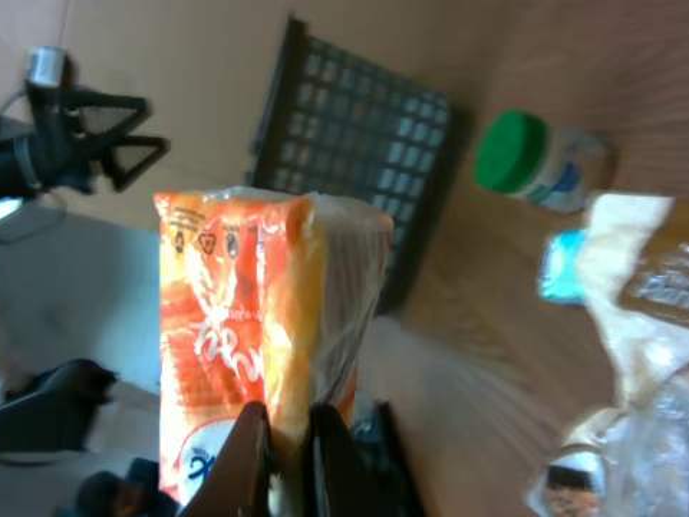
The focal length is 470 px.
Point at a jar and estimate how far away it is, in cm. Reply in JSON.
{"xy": [540, 162], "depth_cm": 35.1}
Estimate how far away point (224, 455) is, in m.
0.070
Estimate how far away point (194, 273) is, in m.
0.126
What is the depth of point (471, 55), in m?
0.672
